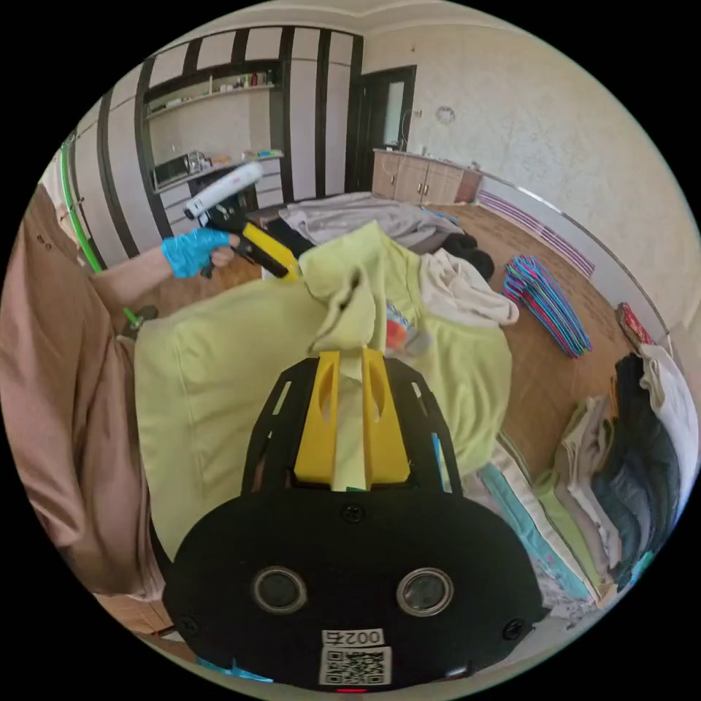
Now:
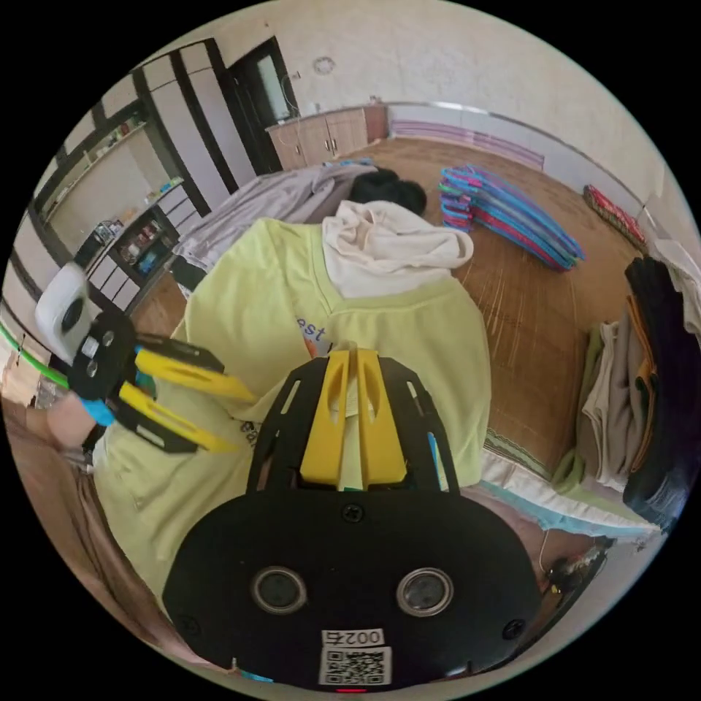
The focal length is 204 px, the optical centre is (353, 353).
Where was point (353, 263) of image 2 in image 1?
[440, 293]
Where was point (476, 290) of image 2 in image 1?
[510, 345]
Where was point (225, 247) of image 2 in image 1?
[338, 234]
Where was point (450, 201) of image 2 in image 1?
[512, 280]
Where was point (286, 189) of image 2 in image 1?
[390, 214]
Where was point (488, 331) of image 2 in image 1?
[512, 371]
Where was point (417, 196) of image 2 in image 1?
[488, 267]
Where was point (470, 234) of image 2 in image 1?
[518, 307]
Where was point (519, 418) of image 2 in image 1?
[520, 430]
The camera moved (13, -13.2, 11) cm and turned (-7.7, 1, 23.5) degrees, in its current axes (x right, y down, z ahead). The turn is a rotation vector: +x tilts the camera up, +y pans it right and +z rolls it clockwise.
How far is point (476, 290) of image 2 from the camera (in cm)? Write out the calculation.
Same point in image 1: (510, 345)
Lens distortion: too large to triangulate
Estimated depth ≈ 34.9 cm
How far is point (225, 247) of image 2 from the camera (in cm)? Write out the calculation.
Same point in image 1: (338, 234)
Lens distortion: too large to triangulate
Estimated depth ≈ 47.4 cm
